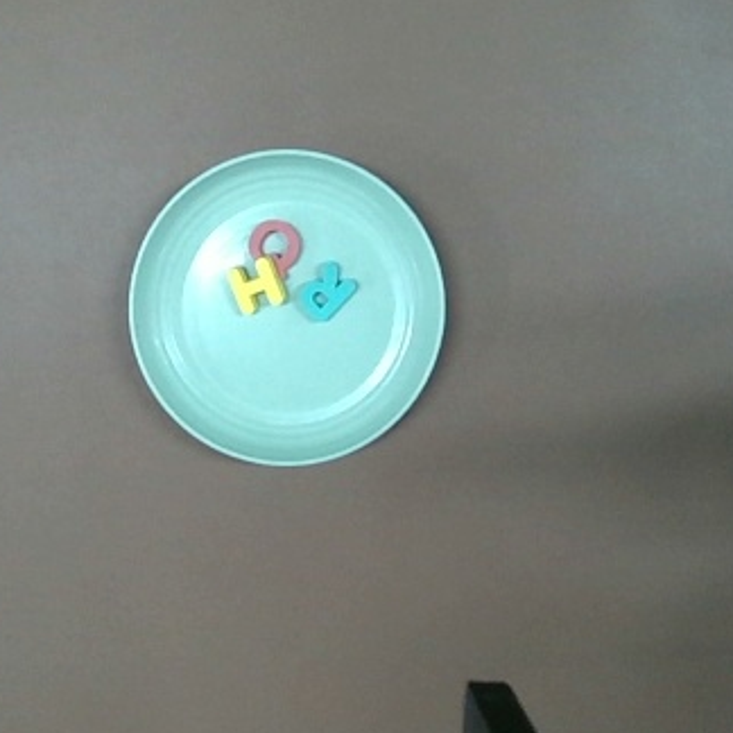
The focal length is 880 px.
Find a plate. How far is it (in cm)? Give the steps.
Pixel: (304, 378)
Edge pixels: (130, 307), (444, 307)
Span in pixels = 444 - 130 = 314 px
Physical span ≈ 20.0 cm
Distance = focal length × physical span / span in pixels = 880 × 20.0 / 314 = 56.1 cm
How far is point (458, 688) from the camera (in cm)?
61.3
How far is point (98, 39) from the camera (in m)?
0.559
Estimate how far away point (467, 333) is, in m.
0.575
